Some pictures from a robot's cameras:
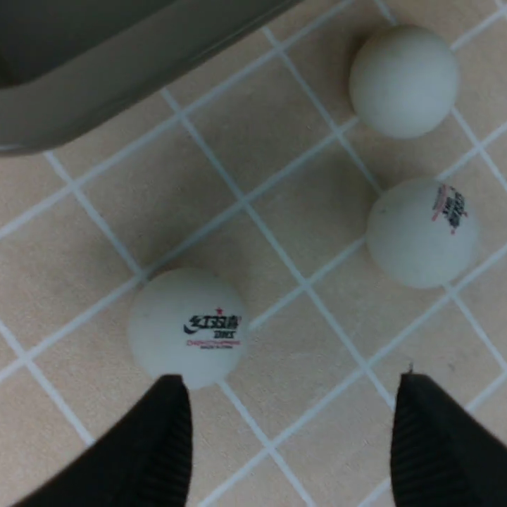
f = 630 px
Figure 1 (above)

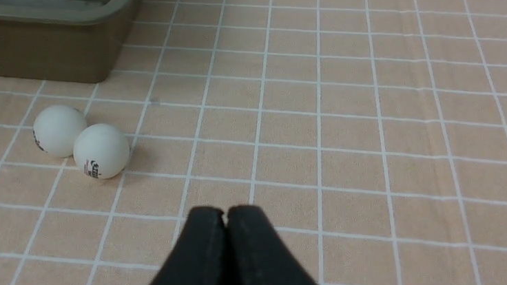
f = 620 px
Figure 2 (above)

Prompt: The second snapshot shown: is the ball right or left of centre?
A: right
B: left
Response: B

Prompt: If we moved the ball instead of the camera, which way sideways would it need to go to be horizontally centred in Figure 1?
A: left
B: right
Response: A

